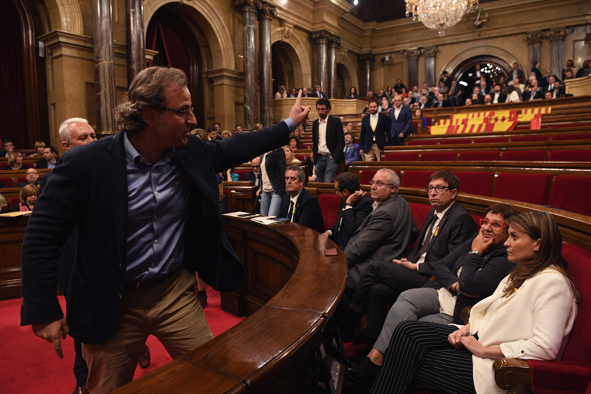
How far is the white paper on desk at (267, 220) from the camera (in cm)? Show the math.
Opposite edges: (252, 220), (286, 218)
Real size ≈ 24.2 cm
Apparent size = √((286 − 252)² + (220 − 218)²) = 34 px
Focal length ≈ 380 px
Distance from the camera = focal length × real size ÷ apparent size = 380 × 24.2 ÷ 34 = 270.5 cm
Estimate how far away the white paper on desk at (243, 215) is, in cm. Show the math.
Opposite edges: (222, 214), (258, 214)
Real size ≈ 28.4 cm
Apparent size = 258 − 222 = 36 px
Distance from the camera = focal length × real size ÷ apparent size = 380 × 28.4 ÷ 36 = 299.8 cm
